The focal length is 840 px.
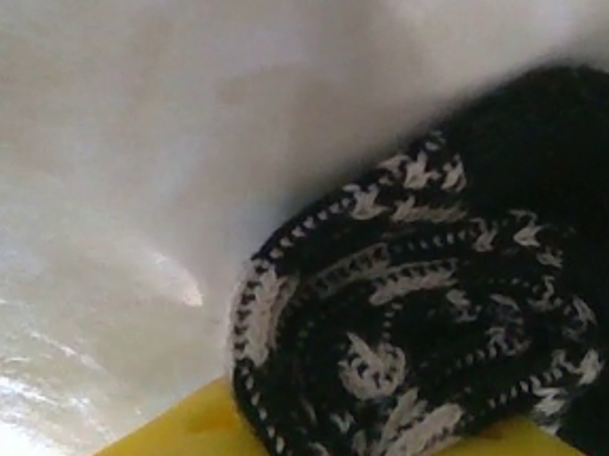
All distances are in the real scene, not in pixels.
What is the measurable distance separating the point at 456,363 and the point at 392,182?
0.019 m

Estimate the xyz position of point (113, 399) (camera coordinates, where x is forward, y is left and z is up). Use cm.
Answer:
(10.3, 2.3, -2.0)

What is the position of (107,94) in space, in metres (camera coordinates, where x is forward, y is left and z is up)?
(0.066, 0.016, 0.011)

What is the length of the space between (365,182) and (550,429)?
35 mm

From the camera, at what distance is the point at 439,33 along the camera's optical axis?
0.071m

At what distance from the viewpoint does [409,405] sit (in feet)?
0.267

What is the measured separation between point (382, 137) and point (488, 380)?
26mm

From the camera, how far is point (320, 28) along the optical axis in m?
0.067

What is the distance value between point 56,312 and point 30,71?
0.032m

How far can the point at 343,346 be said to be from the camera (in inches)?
3.26

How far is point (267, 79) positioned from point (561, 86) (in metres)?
0.029

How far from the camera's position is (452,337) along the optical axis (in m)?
0.084

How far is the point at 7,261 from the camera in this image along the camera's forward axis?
0.257 ft

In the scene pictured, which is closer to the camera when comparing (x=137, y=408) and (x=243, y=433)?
(x=243, y=433)

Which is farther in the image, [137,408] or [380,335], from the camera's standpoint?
[137,408]

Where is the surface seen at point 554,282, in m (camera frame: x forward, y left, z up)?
(0.086, -0.026, -0.005)

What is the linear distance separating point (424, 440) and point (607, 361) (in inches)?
0.96

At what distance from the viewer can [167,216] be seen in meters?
0.080

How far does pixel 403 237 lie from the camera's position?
8.4 cm

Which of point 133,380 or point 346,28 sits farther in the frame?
point 133,380

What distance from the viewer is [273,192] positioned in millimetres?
82
